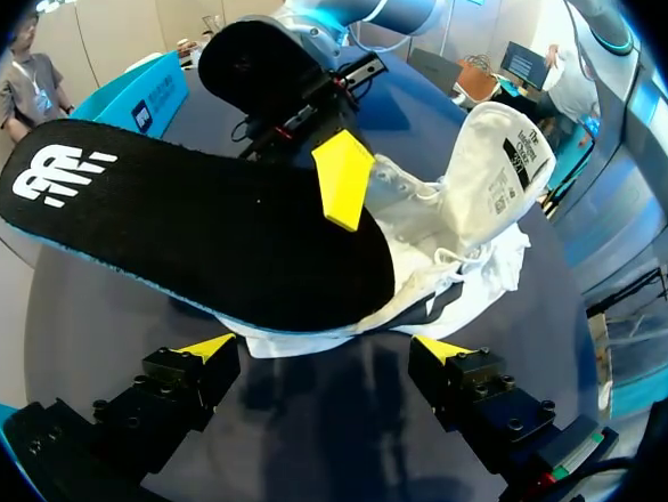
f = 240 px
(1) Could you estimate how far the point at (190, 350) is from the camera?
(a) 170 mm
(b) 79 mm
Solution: b
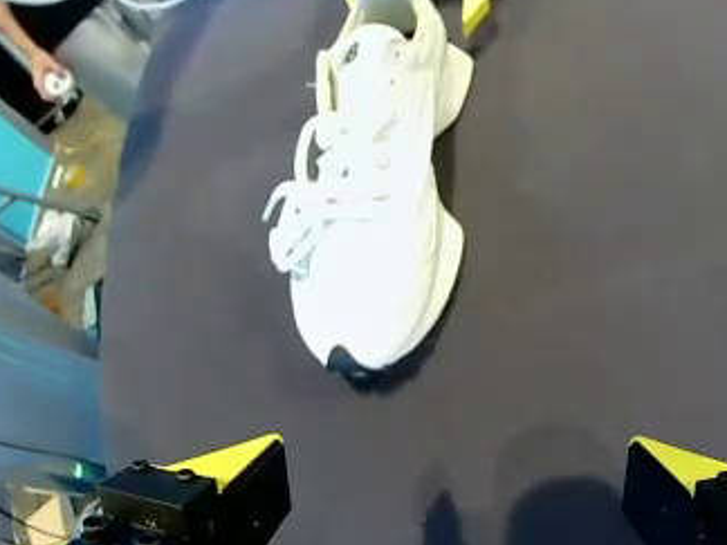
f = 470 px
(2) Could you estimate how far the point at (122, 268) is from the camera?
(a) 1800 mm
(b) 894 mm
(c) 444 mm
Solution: c
